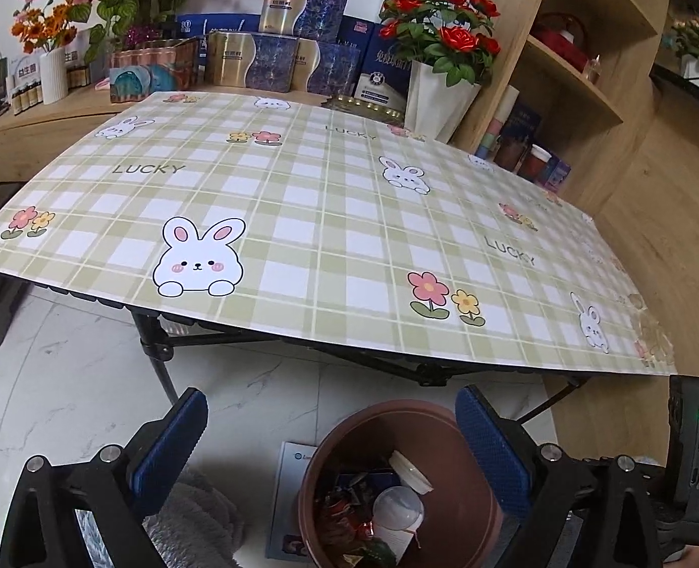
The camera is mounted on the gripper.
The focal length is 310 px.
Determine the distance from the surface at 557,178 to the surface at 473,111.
0.397 metres.
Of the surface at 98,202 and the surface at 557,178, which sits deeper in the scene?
The surface at 557,178.
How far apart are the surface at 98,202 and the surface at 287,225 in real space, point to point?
0.205 metres.
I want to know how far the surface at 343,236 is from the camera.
0.288 metres.
